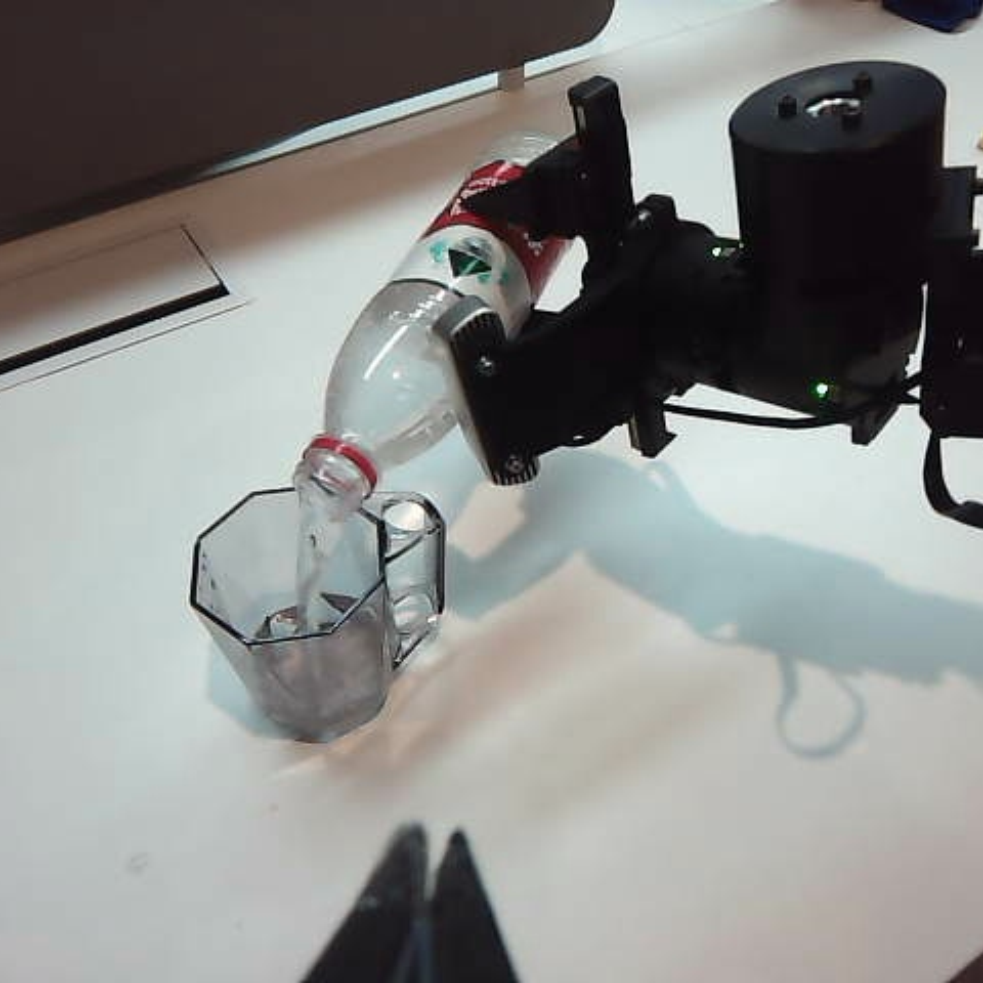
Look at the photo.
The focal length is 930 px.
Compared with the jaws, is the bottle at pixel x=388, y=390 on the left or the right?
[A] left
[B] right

[A]

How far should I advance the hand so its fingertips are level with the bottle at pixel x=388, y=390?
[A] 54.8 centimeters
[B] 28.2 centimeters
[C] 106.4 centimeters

[B]

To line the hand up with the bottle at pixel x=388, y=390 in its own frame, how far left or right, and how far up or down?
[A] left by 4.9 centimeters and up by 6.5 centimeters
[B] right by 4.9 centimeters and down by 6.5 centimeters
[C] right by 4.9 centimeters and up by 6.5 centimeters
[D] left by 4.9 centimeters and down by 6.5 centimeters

[D]

